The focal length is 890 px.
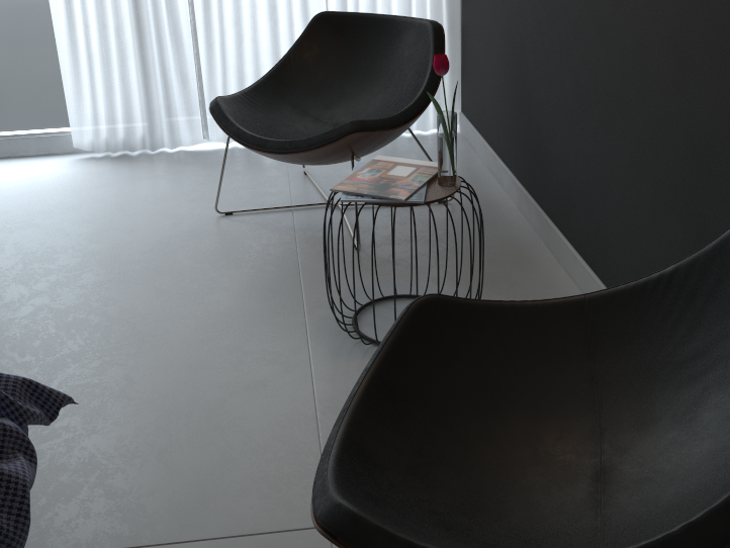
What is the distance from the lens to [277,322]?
2.66 metres

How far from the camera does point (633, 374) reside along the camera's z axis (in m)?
1.64

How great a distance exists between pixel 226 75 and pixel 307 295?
65.7 inches

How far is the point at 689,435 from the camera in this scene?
1484 mm

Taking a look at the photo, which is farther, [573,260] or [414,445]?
[573,260]

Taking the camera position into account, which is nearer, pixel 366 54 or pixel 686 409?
pixel 686 409

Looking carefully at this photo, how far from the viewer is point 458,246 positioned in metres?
3.11

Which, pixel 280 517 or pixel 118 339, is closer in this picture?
pixel 280 517

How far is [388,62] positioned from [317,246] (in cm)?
84

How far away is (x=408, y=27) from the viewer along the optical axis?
11.1ft

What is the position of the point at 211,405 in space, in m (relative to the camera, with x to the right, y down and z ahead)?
(-0.39, 0.33, 2.28)

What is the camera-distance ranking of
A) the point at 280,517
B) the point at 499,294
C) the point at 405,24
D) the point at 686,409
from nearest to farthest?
the point at 686,409 < the point at 280,517 < the point at 499,294 < the point at 405,24

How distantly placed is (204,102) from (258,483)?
2.52 meters

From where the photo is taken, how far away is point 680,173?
79.8 inches

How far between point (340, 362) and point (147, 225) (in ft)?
4.16

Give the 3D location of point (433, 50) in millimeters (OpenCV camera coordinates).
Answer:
(251, -821, 3226)

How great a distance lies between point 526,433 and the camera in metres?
1.65

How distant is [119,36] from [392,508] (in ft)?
10.2

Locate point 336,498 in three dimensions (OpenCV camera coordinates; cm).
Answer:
(-4, 31, 126)

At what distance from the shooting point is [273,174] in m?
3.85

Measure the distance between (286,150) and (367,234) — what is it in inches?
17.7

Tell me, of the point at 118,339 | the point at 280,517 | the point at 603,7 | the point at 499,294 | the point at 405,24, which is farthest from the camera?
the point at 405,24

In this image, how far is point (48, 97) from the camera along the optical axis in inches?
163
